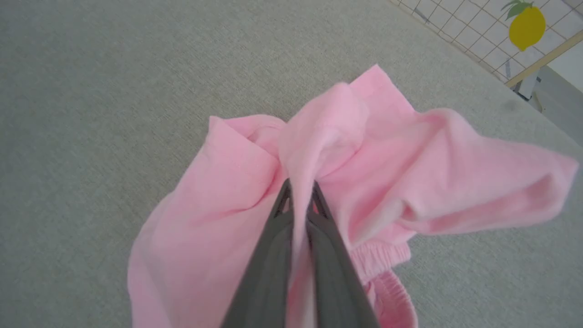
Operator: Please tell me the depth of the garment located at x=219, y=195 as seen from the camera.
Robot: About 0.145 m
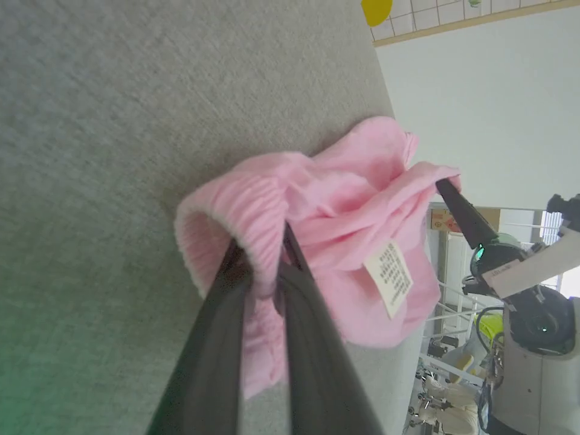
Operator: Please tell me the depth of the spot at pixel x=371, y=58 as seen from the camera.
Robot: About 0.222 m
